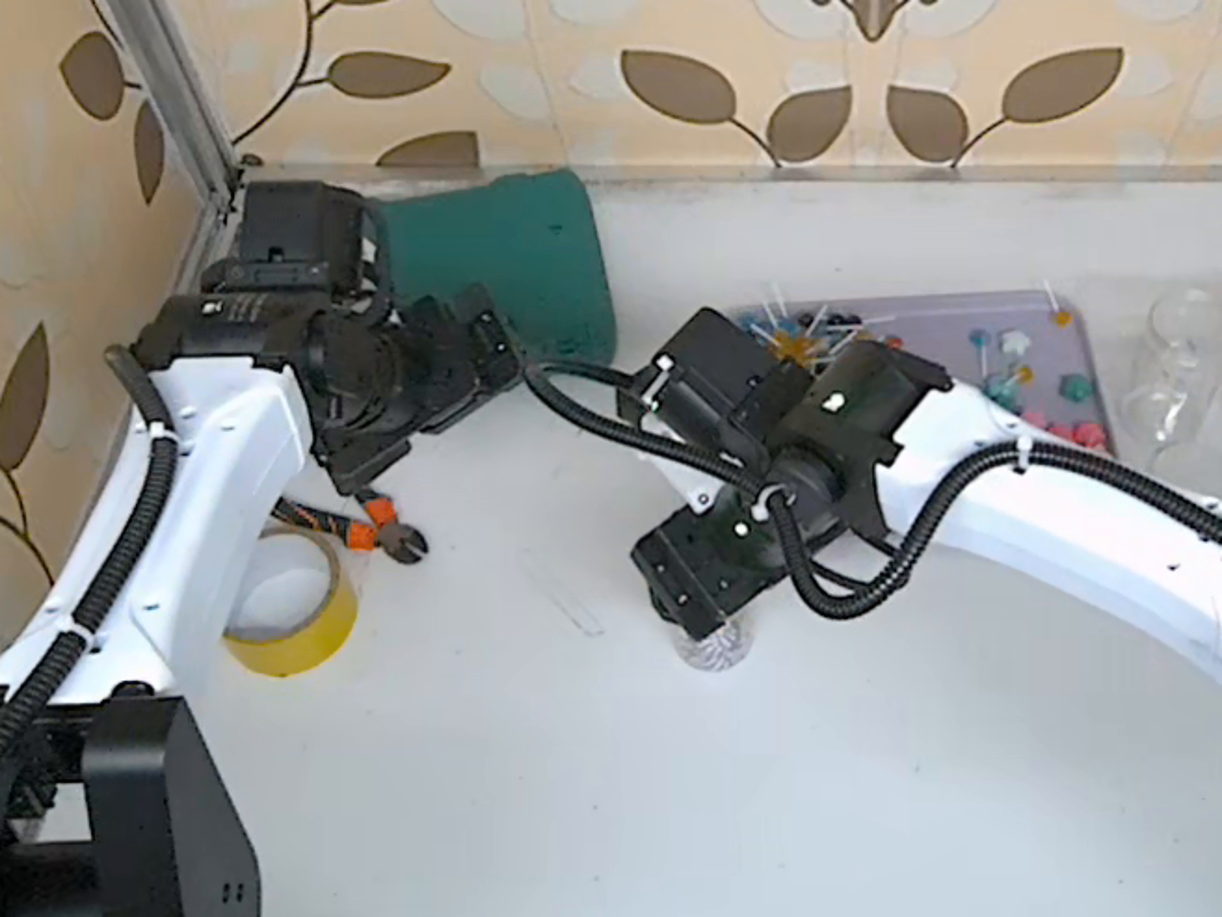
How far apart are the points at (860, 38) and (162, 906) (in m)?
0.869
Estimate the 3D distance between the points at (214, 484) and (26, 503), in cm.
55.4
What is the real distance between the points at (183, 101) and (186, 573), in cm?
80.5
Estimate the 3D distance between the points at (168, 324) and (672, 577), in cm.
30.8
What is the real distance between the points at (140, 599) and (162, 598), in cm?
0.7
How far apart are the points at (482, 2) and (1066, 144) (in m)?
0.523
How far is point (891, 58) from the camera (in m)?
1.166
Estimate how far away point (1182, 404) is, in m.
1.011
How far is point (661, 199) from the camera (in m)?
1.216
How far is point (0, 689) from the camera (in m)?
0.452
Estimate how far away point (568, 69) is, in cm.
117.9
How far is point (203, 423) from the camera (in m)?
0.555
